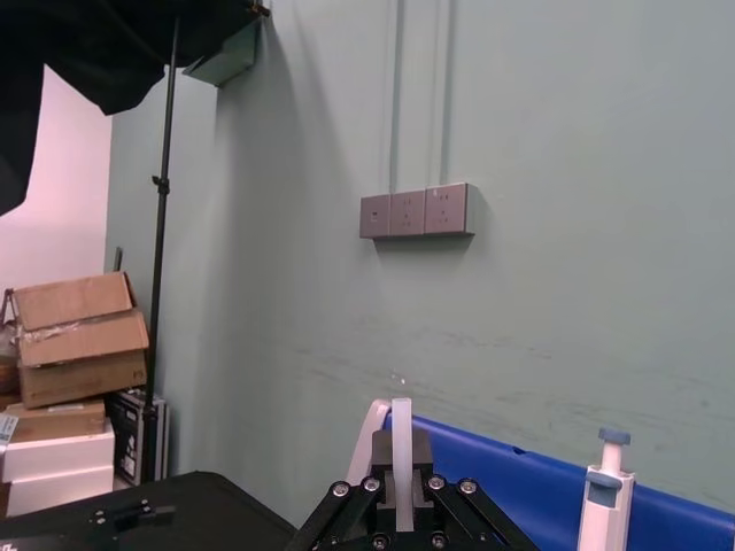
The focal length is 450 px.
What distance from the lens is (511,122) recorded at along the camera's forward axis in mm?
761

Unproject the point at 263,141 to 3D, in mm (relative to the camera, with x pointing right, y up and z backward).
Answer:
(-313, 408, -1304)

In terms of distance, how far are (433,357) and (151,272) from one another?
1.517m

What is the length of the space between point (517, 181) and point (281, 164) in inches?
27.69

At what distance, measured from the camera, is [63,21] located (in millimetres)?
990

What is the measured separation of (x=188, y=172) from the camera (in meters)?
1.654

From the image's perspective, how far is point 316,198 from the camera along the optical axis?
1122 mm

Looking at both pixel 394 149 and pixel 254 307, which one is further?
pixel 254 307

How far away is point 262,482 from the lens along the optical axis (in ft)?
4.114

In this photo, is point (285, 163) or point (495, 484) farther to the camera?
point (285, 163)

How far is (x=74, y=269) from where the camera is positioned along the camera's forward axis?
7.557 ft

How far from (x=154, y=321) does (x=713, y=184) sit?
1170 mm

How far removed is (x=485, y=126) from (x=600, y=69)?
195mm

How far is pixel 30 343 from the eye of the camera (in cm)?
150.6

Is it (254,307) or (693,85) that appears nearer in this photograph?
(693,85)

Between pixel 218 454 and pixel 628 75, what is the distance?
1440mm

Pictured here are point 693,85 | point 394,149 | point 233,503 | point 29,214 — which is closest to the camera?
point 693,85

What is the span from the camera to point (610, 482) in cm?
26.6

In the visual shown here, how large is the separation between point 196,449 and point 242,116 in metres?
1.114

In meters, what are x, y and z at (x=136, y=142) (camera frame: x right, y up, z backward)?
(-1.109, 0.658, -2.110)

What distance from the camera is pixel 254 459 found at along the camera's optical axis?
1286mm

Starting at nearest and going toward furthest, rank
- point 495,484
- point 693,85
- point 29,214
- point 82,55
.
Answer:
point 495,484, point 693,85, point 82,55, point 29,214

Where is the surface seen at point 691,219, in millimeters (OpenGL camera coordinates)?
(413, 81, -579)
